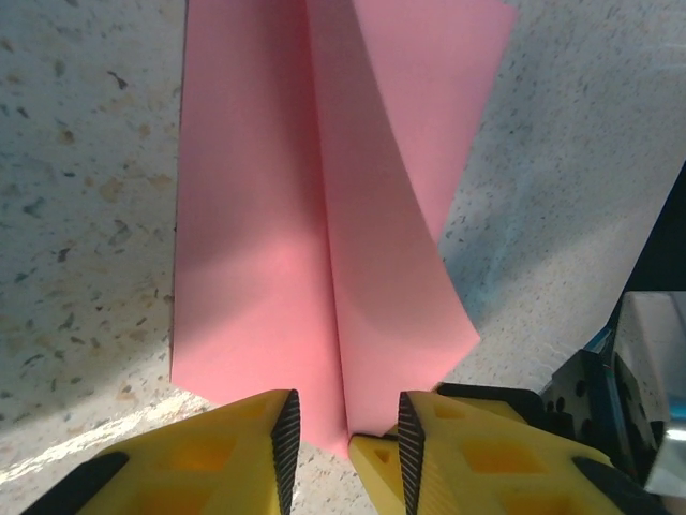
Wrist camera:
wrist camera vertical offset from the tool axis to the paper located at (322, 215)
Answer in a sentence.
In the wrist view, the vertical jog that puts the tool tip in line with the paper located at (322, 215) is 3.1 centimeters up.
What's the lateral misalignment of the paper located at (322, 215) relative to the jaws? Answer in a sentence.
Measured sideways from the fingers, the position of the paper located at (322, 215) is 0.8 centimeters to the left.
how far forward along the approach axis is the paper located at (322, 215) relative to the finger tips
Answer in a sentence.
The forward offset of the paper located at (322, 215) from the gripper's fingertips along the tool axis is 3.9 centimeters.
